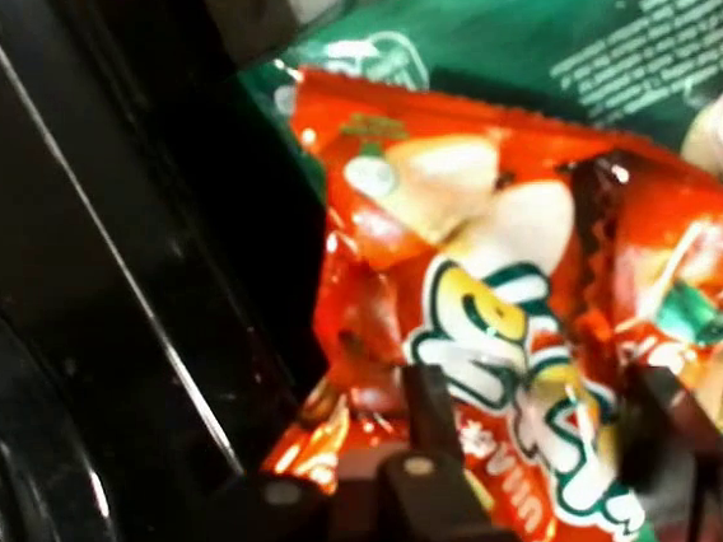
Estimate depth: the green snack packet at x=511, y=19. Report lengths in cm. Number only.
16.5
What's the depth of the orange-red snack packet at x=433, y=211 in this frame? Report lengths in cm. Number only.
14.8
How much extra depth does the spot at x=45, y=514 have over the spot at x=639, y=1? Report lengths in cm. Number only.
4.9
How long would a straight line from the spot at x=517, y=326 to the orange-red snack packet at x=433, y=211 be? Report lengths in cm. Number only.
2.4
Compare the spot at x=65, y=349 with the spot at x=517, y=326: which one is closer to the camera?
spot at x=517, y=326
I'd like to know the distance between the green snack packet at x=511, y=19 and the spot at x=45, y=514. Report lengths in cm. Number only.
14.6
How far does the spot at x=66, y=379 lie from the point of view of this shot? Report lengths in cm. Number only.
20.0
